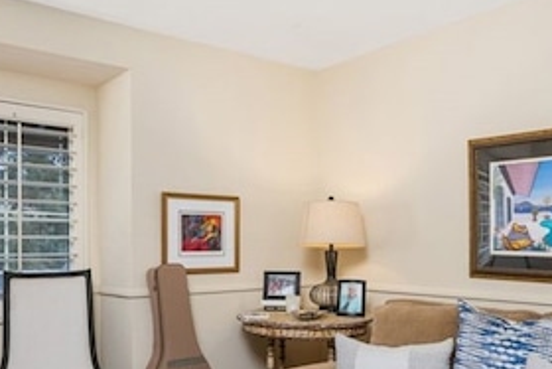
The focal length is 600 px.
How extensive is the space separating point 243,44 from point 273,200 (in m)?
0.99

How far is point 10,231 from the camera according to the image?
11.2ft

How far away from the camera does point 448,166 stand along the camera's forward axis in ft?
11.0

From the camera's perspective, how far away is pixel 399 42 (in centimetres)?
371

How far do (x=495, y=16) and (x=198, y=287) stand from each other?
2224 mm

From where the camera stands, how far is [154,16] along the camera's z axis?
11.1ft

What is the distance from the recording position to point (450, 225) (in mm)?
3312

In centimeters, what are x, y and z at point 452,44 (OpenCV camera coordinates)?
(98, -76, 341)

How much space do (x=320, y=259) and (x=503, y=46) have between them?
181cm

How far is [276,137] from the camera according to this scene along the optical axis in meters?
4.09

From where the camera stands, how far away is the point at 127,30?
11.5 ft

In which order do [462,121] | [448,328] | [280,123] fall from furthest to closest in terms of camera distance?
[280,123], [462,121], [448,328]

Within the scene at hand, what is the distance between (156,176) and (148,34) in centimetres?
81

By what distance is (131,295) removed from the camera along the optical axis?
3.35 metres

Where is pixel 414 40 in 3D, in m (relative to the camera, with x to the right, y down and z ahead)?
(0.82, -0.82, 3.62)

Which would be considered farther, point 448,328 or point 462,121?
point 462,121

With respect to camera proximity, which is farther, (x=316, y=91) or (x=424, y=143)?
(x=316, y=91)

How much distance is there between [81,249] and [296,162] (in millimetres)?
1523

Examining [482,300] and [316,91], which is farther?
[316,91]

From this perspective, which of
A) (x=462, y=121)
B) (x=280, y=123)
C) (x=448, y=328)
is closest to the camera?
(x=448, y=328)

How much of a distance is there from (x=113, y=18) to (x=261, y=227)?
4.96 feet

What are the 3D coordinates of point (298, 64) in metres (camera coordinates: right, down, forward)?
(0.16, -0.79, 4.20)

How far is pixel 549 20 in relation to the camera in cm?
300
